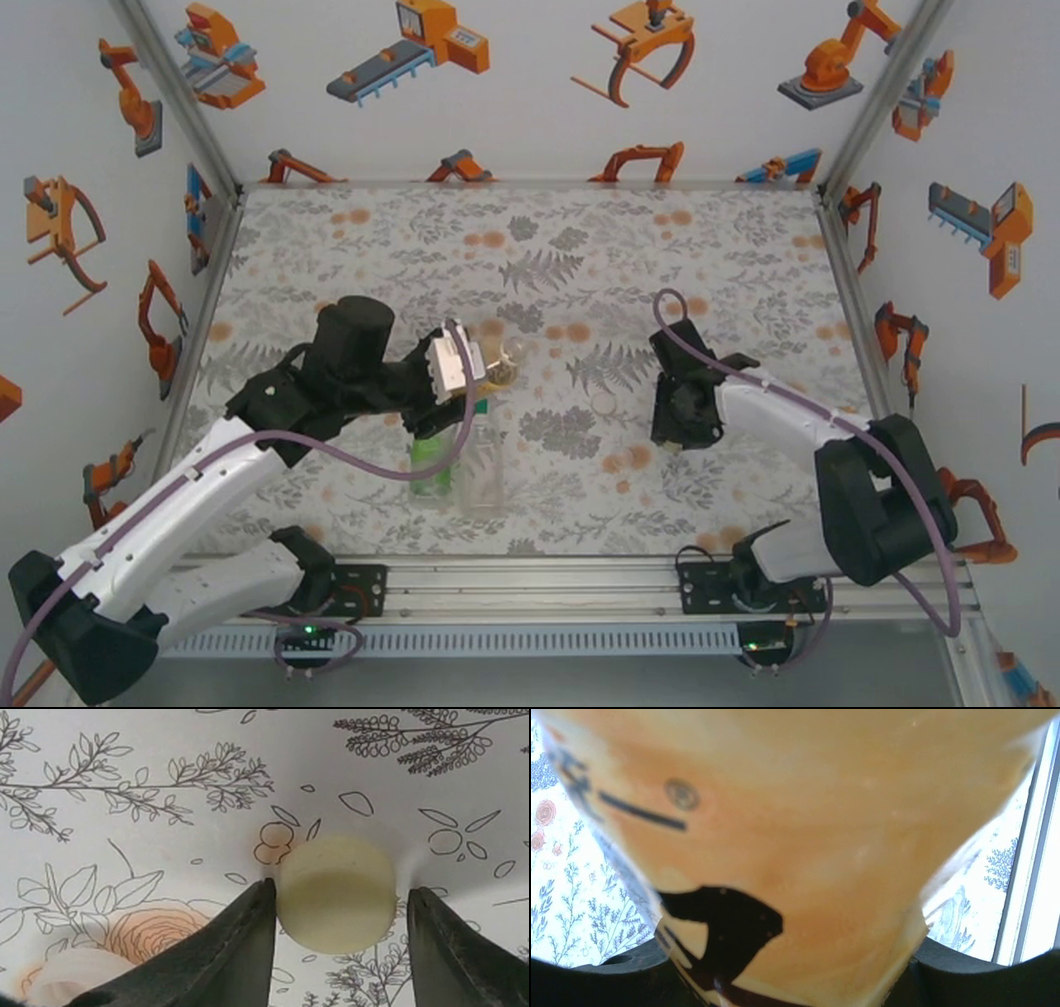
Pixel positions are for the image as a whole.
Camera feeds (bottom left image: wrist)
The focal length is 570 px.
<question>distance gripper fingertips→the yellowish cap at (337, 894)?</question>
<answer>1.2 centimetres</answer>
